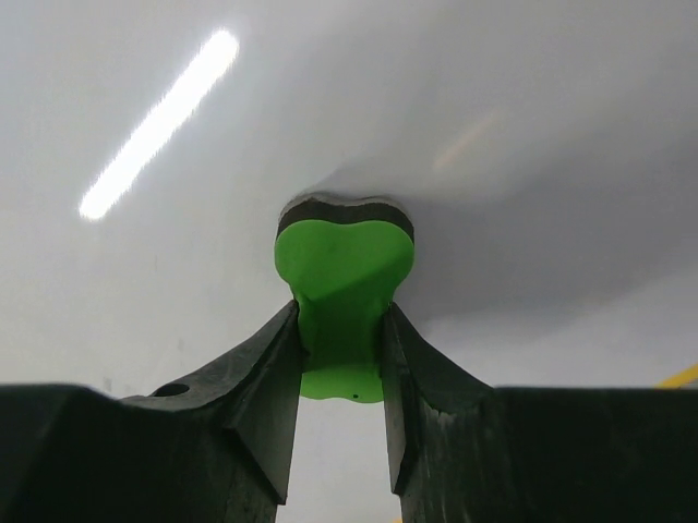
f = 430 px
Let me know the depth of pixel x=494, y=193. Use inches. Tell me briefly.
The distance from the camera to pixel x=494, y=193 is 5.6 inches.
I'm wondering how far pixel x=320, y=57 is from pixel x=494, y=193. Use inches. Tell me briefly.
Measured in 3D, the distance from pixel x=494, y=193 to pixel x=320, y=57 is 2.8 inches.
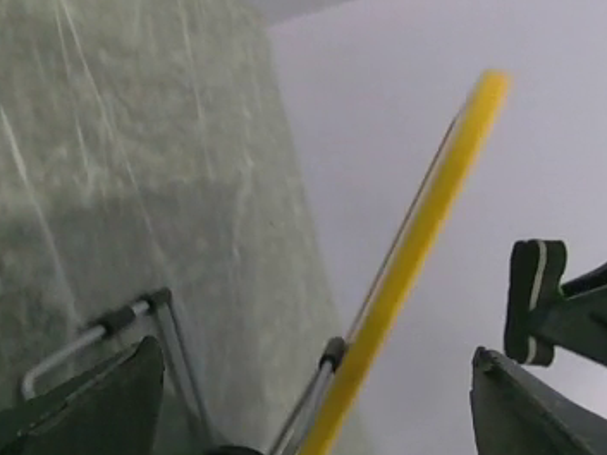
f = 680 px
Let me know the depth of pixel x=318, y=157. Use inches. Tell me briefly.
The distance from the camera to pixel x=318, y=157 is 38.2 inches.
I'm wondering how far pixel x=449, y=337 is from pixel x=318, y=157. Use inches. Tell me briefly.
Measured in 3D, the distance from pixel x=318, y=157 to pixel x=449, y=337 is 12.7 inches.
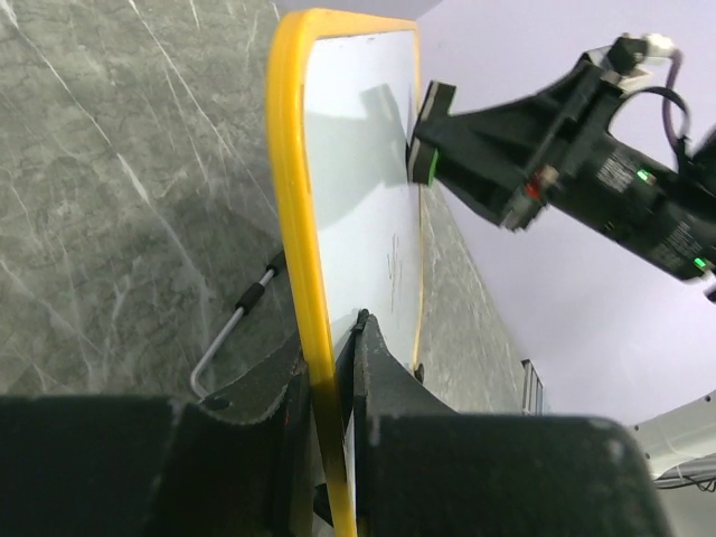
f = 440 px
Let me know the depth of pixel x=431, y=376. Use inches. Tell me briefly.
The distance from the camera to pixel x=431, y=376 is 20.1 inches.
I'm wondering how far pixel x=222, y=216 is from pixel x=520, y=172. Use inches. Tell me briefly.
Measured in 3D, the distance from pixel x=520, y=172 to pixel x=222, y=216 is 8.0 inches.
